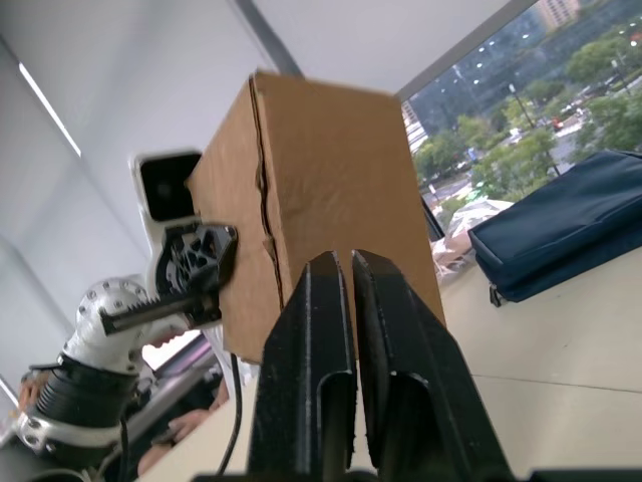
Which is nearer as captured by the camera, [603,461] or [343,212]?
[343,212]

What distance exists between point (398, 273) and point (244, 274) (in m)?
0.096

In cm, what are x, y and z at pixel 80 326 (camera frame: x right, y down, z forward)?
(-16.5, 6.0, 26.9)

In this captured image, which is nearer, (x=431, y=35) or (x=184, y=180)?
(x=184, y=180)

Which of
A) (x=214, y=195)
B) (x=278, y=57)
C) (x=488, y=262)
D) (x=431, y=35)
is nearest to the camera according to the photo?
(x=214, y=195)

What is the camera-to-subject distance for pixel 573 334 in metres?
0.363

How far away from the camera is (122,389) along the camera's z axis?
0.272 meters

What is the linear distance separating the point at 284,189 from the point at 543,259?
1.408ft

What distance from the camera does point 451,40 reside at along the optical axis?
0.822 meters

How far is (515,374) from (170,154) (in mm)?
345

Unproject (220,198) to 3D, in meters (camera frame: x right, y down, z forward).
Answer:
(-0.046, -0.019, 0.182)

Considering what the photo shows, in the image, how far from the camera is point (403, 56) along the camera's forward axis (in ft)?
2.959

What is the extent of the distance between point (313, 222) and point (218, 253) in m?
0.069

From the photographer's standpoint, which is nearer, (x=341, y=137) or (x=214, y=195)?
(x=341, y=137)

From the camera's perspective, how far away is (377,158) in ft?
0.474

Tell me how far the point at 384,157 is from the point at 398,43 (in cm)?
87.1

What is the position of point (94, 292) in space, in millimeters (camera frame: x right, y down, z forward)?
(-160, 38, 277)

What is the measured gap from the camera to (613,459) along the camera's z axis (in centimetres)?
24.2

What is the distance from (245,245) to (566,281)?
429 millimetres

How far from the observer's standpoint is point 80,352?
0.859 ft

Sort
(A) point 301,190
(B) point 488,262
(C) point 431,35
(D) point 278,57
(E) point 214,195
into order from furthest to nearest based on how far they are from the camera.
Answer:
(D) point 278,57, (C) point 431,35, (B) point 488,262, (E) point 214,195, (A) point 301,190

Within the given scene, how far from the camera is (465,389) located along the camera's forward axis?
0.061 meters

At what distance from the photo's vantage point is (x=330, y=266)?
8.3 cm
